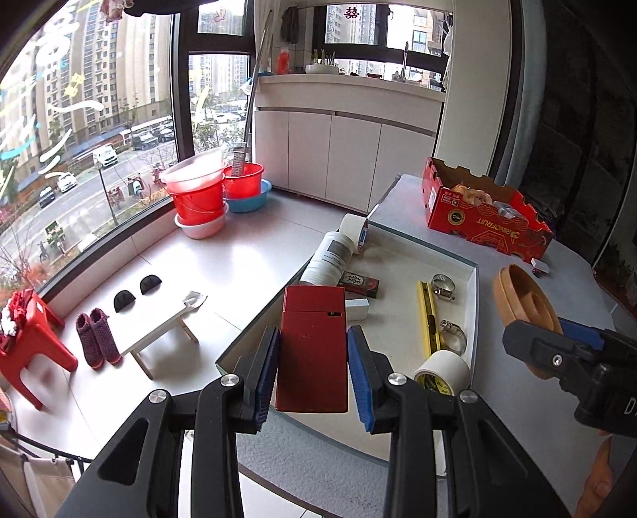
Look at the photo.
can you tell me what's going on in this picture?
a black gripper holds a red object over a white tray of odds and ends on a grey table, in a bright room with big windows looking out on a street and tall buildings.
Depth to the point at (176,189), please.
roughly 1023 mm
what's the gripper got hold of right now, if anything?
it's holding a dark red rectangular box-like object between its two fingers.
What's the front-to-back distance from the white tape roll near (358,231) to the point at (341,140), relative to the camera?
roughly 902 mm
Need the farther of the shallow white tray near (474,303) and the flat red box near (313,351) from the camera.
the shallow white tray
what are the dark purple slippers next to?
they're on the floor next to a small white bench.
